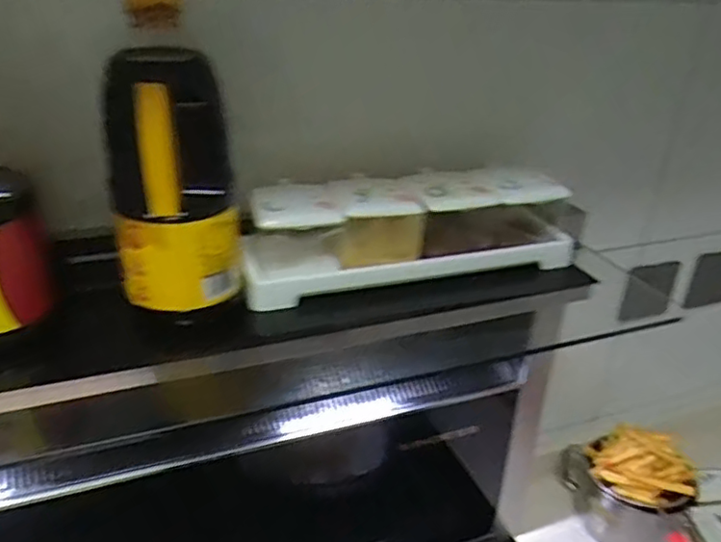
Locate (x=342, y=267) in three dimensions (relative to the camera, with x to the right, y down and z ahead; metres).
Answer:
(-0.016, -0.003, 0.546)

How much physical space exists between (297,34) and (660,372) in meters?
0.787

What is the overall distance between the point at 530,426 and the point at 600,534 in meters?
0.199

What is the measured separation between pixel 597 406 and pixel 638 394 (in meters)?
0.070

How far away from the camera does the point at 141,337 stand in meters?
0.529

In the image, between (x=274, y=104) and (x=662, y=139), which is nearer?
(x=274, y=104)

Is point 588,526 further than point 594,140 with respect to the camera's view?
No

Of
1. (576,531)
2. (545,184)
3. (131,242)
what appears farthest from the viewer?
(576,531)

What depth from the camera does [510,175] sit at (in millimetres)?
601

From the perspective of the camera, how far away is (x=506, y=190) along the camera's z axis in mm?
581

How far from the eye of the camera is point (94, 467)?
58.8cm

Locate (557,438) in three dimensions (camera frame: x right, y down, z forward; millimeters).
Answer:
(336, 286, 1064)

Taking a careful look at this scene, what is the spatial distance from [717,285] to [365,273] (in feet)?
2.220

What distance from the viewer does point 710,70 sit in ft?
2.364

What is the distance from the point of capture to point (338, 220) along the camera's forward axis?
20.18 inches

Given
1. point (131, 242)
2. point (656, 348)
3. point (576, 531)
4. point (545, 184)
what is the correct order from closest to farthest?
1. point (131, 242)
2. point (545, 184)
3. point (576, 531)
4. point (656, 348)

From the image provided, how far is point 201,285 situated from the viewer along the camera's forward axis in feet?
1.545

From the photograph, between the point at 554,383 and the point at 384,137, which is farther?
the point at 554,383

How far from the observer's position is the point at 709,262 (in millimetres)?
879

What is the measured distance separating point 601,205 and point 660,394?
0.345 meters

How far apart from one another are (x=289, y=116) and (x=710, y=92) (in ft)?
1.620

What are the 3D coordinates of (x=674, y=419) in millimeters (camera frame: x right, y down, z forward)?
(512, 242, 1019)

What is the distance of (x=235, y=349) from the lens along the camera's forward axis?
55.2 cm
